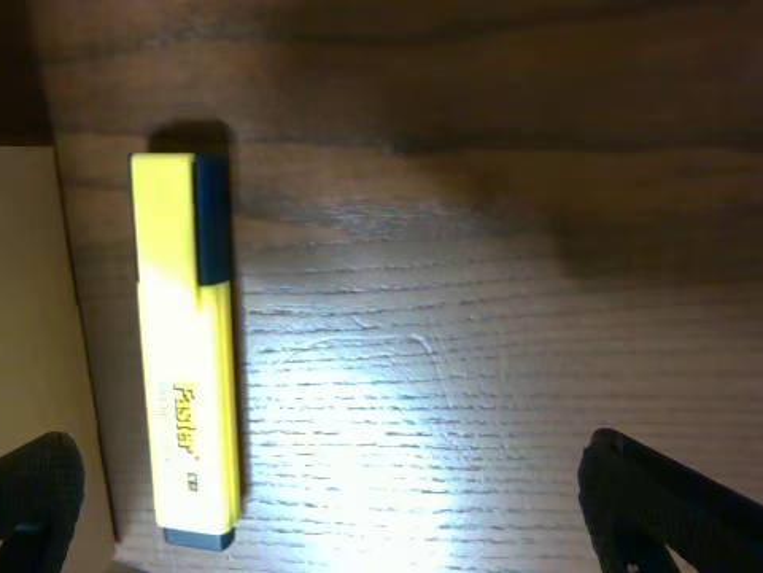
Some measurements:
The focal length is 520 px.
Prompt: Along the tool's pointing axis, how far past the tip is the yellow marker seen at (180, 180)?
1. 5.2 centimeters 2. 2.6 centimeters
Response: 1. 5.2 centimeters

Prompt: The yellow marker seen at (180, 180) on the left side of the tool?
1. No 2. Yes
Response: 2. Yes

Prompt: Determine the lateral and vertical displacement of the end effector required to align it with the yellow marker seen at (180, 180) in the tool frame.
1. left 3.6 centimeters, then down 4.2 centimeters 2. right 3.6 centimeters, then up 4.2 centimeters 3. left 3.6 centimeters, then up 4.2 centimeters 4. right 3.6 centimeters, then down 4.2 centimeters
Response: 3. left 3.6 centimeters, then up 4.2 centimeters

